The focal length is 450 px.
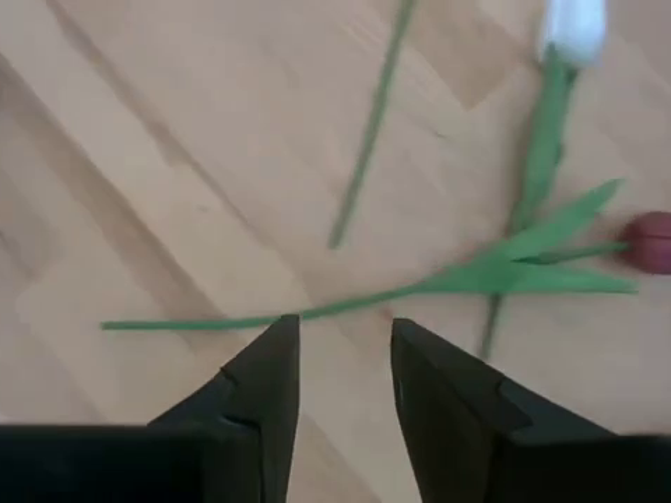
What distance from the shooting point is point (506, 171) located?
269 millimetres

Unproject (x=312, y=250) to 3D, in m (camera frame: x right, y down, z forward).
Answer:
(-0.014, 0.000, 0.265)

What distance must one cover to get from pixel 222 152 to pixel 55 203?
10.8 centimetres

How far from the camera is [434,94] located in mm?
271

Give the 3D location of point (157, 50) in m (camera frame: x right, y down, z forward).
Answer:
(-0.110, -0.124, 0.269)

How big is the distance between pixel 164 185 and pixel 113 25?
10.6cm

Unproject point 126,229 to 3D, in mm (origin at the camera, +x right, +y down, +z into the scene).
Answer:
(-127, -13, 263)

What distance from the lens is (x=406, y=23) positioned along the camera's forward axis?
0.896 feet

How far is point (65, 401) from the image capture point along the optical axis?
0.257 metres

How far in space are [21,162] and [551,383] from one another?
1.127ft

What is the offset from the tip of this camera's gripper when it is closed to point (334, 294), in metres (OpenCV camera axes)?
(-0.004, 0.006, 0.154)

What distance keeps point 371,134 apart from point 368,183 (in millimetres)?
29

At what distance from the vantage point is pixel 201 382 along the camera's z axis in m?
0.260

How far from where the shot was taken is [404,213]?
0.267 meters

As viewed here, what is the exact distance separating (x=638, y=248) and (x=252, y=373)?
24.6 cm

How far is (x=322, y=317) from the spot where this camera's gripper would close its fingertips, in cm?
15.5

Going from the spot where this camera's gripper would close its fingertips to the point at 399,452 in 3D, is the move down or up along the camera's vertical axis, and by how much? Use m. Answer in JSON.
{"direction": "down", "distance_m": 0.096}

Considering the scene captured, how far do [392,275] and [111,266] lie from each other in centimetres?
16.8

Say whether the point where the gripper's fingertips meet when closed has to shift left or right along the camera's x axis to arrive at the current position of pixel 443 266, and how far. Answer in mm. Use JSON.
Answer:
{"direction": "right", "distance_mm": 59}

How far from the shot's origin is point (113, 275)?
0.859 ft

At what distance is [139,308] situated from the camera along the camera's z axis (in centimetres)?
26.1

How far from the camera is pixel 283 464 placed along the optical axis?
0.254 ft
